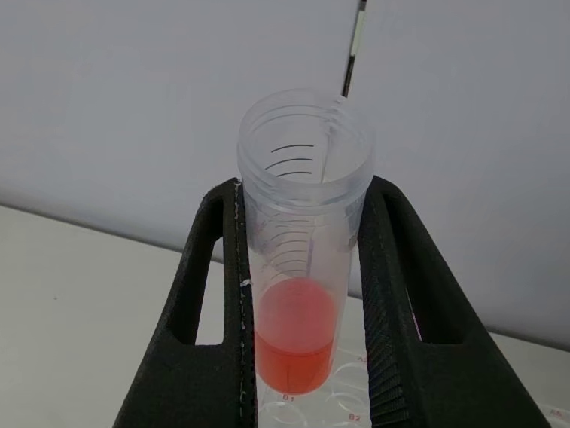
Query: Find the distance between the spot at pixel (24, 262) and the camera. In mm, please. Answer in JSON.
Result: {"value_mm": 412}
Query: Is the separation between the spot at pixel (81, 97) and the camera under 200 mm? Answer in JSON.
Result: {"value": false}
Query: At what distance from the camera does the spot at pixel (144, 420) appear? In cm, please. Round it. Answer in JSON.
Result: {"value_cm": 6}
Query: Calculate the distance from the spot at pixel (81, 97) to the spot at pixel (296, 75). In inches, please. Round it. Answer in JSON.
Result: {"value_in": 7}
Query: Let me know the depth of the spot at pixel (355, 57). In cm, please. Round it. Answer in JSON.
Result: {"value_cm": 29}
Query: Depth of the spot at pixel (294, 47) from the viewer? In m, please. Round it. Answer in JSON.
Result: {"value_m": 0.30}
